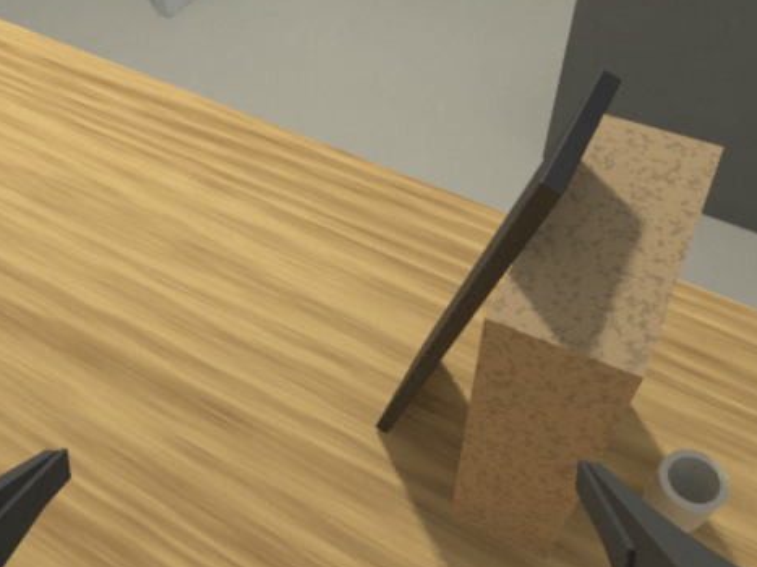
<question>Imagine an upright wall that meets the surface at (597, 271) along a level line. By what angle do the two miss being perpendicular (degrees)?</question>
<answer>0°</answer>
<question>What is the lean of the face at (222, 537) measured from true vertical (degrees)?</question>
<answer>90°</answer>
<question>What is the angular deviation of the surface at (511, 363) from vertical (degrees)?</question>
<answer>0°</answer>
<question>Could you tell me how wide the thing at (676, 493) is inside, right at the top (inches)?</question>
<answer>1 inch</answer>
